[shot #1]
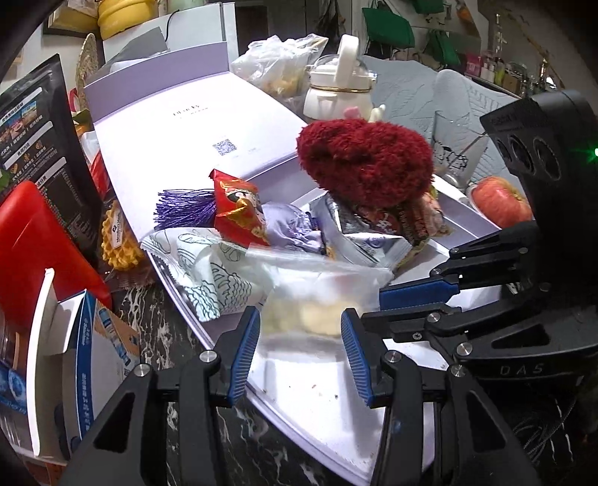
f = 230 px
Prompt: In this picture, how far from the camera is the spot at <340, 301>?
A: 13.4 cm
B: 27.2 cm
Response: A: 13.4 cm

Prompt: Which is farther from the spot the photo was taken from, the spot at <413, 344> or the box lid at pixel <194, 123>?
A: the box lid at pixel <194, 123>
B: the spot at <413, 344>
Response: A: the box lid at pixel <194, 123>

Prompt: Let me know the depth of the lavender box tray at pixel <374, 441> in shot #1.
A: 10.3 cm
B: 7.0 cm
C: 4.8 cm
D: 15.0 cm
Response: A: 10.3 cm

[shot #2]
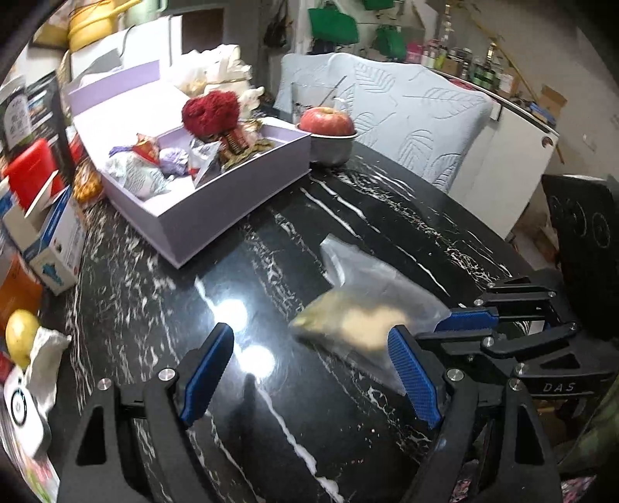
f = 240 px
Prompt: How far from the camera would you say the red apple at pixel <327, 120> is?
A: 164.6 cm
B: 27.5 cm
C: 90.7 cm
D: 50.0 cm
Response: B: 27.5 cm

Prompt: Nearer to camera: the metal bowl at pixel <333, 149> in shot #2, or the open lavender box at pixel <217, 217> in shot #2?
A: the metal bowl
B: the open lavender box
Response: B: the open lavender box

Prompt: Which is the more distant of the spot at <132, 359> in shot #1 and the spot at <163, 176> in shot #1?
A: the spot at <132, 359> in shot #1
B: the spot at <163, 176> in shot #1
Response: B: the spot at <163, 176> in shot #1

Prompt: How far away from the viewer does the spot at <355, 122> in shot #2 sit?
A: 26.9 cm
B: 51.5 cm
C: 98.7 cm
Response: B: 51.5 cm

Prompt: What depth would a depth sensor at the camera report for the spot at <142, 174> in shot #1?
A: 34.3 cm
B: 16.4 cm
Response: B: 16.4 cm

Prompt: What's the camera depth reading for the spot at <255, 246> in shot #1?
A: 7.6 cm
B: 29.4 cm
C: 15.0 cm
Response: C: 15.0 cm

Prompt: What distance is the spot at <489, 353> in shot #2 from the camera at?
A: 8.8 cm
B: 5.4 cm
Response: A: 8.8 cm

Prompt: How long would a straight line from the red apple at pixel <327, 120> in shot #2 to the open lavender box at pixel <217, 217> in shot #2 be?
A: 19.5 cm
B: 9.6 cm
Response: A: 19.5 cm

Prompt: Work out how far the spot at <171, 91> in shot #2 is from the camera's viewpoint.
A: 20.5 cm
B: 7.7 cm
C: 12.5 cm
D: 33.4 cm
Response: D: 33.4 cm

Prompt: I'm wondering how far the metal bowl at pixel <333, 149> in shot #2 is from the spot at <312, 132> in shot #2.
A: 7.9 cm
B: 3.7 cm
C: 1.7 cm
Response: B: 3.7 cm

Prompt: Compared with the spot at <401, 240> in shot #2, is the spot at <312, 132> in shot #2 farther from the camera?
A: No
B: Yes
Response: B: Yes

